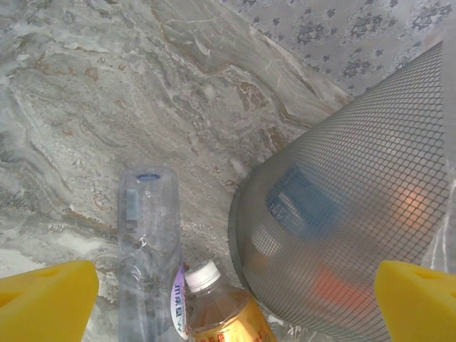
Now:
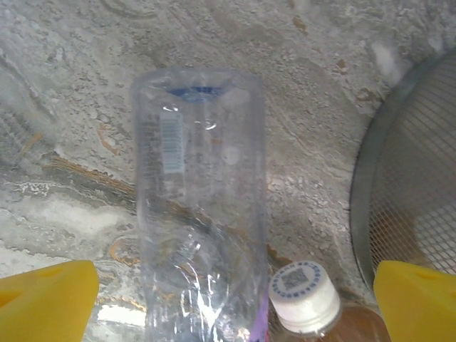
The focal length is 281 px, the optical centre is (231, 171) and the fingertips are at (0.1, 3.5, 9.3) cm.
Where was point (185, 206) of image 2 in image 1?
[137, 238]
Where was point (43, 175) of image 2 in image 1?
[61, 220]
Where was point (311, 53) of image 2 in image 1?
[200, 163]
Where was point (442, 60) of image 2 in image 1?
[262, 165]
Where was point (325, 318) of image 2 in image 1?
[212, 279]
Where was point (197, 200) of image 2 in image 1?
[144, 235]
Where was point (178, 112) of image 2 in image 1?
[135, 189]
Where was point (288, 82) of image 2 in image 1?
[190, 176]
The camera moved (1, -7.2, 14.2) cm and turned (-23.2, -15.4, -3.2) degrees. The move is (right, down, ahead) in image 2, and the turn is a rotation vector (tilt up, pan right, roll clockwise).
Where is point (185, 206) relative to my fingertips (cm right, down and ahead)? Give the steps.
Match in image 1: (137, 238)
Lens distortion: small
With the camera's turn undone = (137, 238) rotated by (23.2, 15.4, 3.2) degrees = (217, 118)
Parallax in y = 118 - 206 = -88 px
Pixels from centre = 118 - 171 = -53 px
Depth = (focal length · move down - pixels from centre · move ahead) / parallax = (281 · (-7.2) - (-53) · 14.2) / (-88) = (-2023.2 - (-752.6)) / (-88) = -1270.6 / (-88) = 14.4 cm
Right of the camera = (x - centre x) · depth / focal length = (185 - 231) · 14.4 / 281 = -2.4 cm
Down from the camera = (y - centre y) · depth / focal length = (206 - 171) · 14.4 / 281 = 1.8 cm
Offset = (right, down, depth) - fingertips = (-2.4, 1.8, 14.4) - (0.1, 3.5, 9.3) = (-2.5, -1.7, 5.1) cm
Between the fingers? no
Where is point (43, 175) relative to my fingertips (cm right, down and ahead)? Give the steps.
Match in image 1: (61, 220)
Lens distortion: small
With the camera's turn undone = (61, 220) rotated by (23.2, 15.4, 3.2) degrees = (151, 98)
Parallax in x = 151 - 43 = 108 px
Pixels from centre = 151 - 231 = -80 px
Depth = (focal length · move right - pixels from centre · move ahead) / parallax = (281 · 1 - (-80) · 14.2) / 108 = (281 - (-1136)) / 108 = 1417 / 108 = 13.1 cm
Right of the camera = (x - centre x) · depth / focal length = (43 - 231) · 13.1 / 281 = -8.8 cm
Down from the camera = (y - centre y) · depth / focal length = (175 - 171) · 13.1 / 281 = 0.2 cm
Offset = (right, down, depth) - fingertips = (-8.8, 0.2, 13.1) - (0.1, 3.5, 9.3) = (-8.9, -3.3, 3.8) cm
Between the fingers? no
